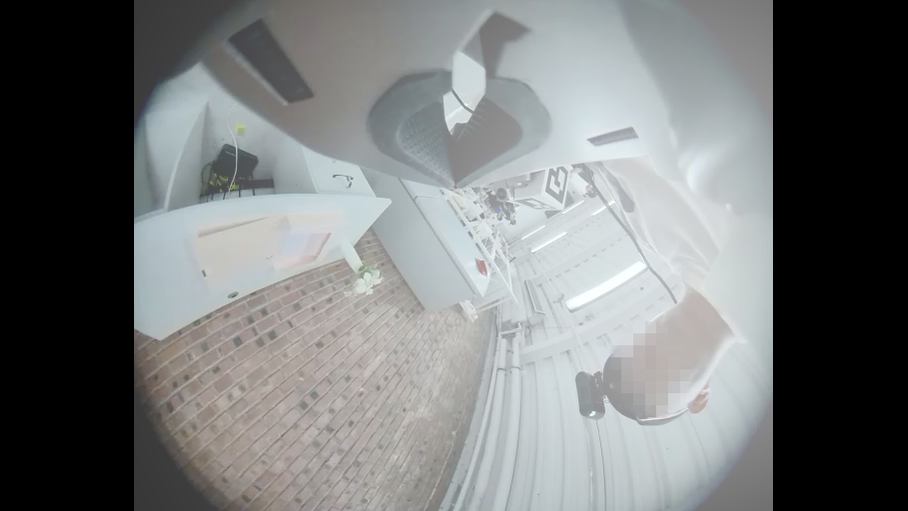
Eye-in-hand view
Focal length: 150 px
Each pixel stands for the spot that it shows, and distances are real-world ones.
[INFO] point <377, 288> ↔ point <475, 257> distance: 0.85 m
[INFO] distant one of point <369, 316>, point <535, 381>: Point <535, 381>
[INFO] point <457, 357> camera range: 1.40 m
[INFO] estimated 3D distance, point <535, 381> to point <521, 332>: 0.71 m
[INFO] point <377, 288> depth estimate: 1.09 m
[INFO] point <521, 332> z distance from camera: 1.98 m
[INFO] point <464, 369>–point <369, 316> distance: 1.13 m
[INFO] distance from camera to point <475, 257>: 1.30 m
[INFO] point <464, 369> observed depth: 1.38 m
